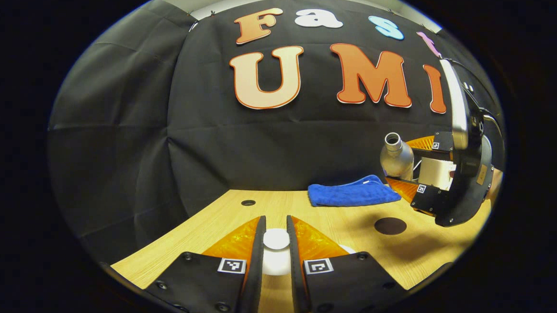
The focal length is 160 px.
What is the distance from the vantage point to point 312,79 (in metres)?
0.525

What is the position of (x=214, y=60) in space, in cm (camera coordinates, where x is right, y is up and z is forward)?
(-30.3, 52.5, 55.0)

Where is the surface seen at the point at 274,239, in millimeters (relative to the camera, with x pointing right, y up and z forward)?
(-3, -73, 102)

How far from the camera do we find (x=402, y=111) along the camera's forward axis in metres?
0.476

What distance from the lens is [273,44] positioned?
51.2cm

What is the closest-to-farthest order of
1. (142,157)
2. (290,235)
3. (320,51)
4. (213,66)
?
(290,235) → (142,157) → (320,51) → (213,66)

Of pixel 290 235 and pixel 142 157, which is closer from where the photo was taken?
pixel 290 235

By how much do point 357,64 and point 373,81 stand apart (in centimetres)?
10.6

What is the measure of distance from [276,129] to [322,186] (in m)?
0.328

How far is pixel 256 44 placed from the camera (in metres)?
0.521

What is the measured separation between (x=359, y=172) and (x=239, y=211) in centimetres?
52.0

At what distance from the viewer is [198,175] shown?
25.18 inches

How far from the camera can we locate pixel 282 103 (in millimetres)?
571

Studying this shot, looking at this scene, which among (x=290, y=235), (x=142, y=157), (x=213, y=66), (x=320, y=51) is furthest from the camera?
(x=213, y=66)

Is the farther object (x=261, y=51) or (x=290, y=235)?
(x=261, y=51)

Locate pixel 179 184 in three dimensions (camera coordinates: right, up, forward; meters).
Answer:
(-0.479, -0.156, 0.625)

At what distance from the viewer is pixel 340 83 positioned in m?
0.506

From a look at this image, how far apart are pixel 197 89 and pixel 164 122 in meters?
0.230

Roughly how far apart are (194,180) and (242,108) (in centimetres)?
43.3

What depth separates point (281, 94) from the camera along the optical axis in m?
0.563

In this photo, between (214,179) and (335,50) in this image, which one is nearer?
(335,50)

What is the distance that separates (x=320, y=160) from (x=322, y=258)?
561mm

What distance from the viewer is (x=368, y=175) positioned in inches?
23.45
